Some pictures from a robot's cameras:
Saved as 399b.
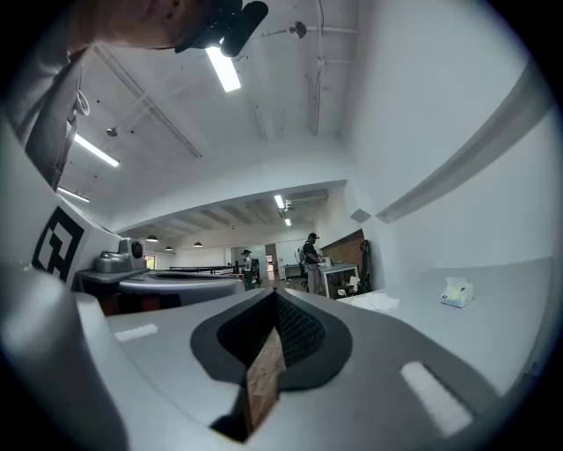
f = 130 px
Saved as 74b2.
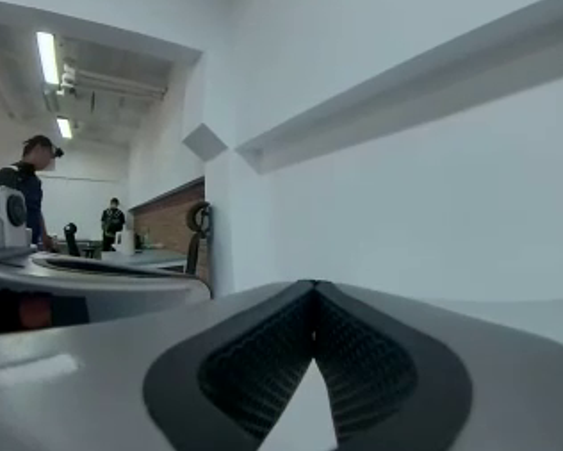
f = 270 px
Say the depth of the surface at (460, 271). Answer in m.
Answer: 0.71 m.
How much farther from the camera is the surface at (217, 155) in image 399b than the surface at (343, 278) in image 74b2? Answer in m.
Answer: 1.19 m.
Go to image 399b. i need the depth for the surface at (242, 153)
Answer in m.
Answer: 2.18 m.
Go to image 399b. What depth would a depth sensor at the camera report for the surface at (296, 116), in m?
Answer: 1.79 m.
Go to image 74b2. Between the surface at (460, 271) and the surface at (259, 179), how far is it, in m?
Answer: 1.09 m.
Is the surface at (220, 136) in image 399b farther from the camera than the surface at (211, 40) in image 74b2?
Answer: Yes.
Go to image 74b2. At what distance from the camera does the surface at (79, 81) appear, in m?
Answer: 2.47 m.
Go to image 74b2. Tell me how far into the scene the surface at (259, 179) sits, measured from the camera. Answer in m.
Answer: 1.49 m.
